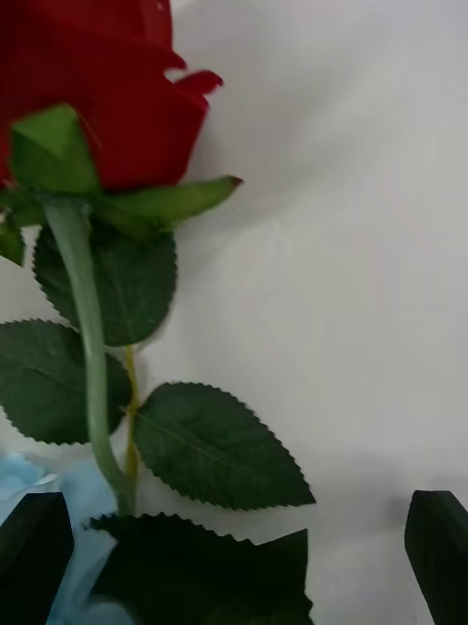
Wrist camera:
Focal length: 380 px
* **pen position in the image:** Pen not visible.
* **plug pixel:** Not in frame.
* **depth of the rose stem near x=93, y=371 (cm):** 9.5
